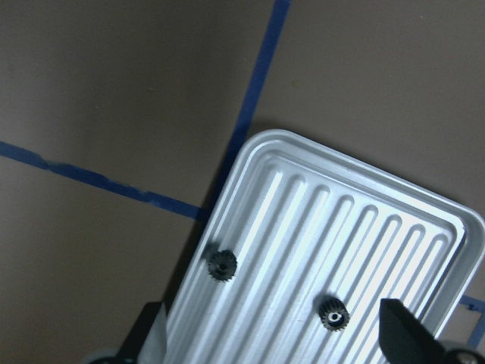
<question>How wide is the small toothed wheel located at (223, 263) where the fingers would close on it? Answer in a sentence.</question>
<answer>It measures about 0.020 m.</answer>
